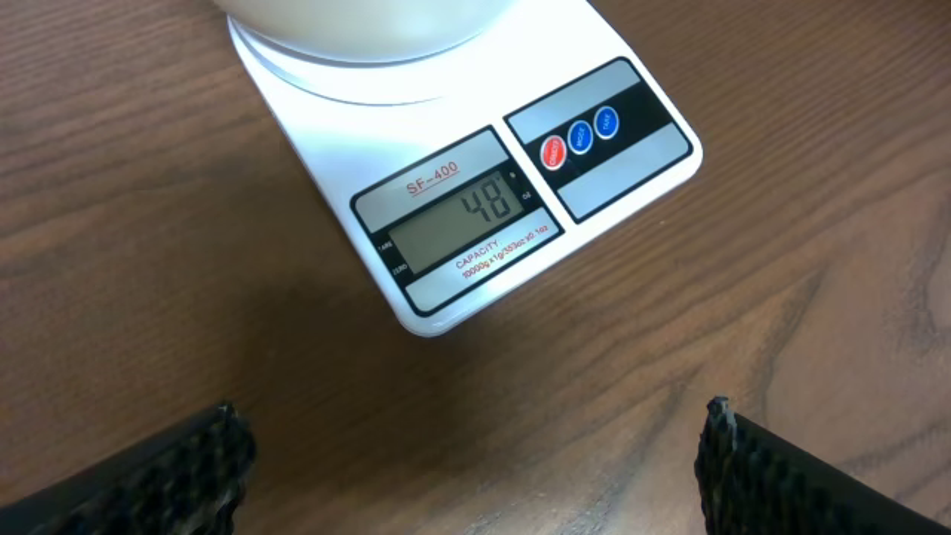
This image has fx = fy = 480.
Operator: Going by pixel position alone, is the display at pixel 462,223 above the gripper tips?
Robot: Yes.
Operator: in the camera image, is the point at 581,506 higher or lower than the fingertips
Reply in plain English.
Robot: The point at 581,506 is lower in the camera image.
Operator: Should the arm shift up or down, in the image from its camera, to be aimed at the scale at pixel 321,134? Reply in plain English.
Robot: In my own camera frame, to point at the scale at pixel 321,134 I have to go up.
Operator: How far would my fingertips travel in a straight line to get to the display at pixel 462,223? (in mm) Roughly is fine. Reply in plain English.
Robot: Distance from the fingertips to the display at pixel 462,223: 106 millimeters.
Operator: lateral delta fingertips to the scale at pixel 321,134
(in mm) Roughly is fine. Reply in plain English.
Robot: The side-to-side move that centers the gripper on the scale at pixel 321,134 is 62 millimeters to the left.
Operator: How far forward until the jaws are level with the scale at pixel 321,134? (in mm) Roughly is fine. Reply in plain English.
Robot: In the gripper's forward direction, the gap from the tips to the scale at pixel 321,134 measures 126 millimeters.
